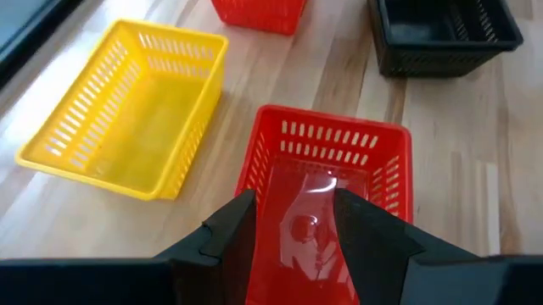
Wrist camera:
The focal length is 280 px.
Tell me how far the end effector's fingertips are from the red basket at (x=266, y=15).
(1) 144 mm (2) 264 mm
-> 2
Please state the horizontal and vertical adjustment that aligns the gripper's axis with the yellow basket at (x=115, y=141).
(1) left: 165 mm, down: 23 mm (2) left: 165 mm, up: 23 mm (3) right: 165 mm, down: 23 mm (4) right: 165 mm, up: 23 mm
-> 1
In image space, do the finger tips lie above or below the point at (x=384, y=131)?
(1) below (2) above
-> 1
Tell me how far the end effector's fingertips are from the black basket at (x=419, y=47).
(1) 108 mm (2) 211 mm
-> 2
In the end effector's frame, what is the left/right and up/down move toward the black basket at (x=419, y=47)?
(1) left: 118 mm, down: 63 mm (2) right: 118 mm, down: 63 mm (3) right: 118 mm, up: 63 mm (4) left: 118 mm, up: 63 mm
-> 3
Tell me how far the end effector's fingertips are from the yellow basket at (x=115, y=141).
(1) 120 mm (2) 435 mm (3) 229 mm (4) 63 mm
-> 3
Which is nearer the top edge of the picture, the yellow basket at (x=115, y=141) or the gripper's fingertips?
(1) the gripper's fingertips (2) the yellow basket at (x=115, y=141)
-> 2
